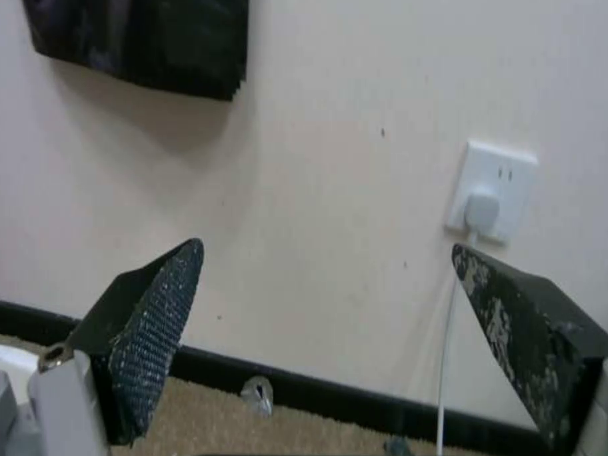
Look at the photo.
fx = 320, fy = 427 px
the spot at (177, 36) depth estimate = 13 in
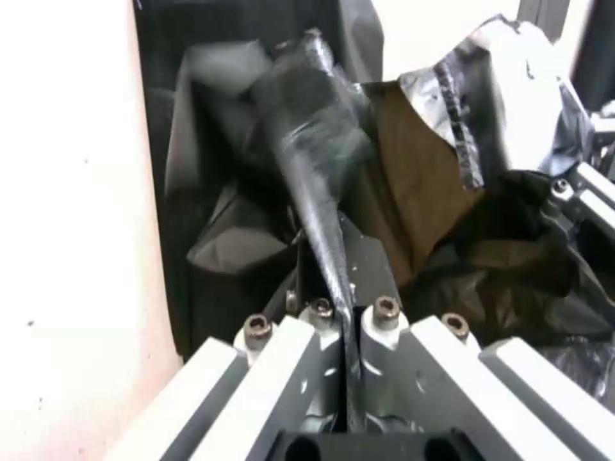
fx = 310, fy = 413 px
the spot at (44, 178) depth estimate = 11 in
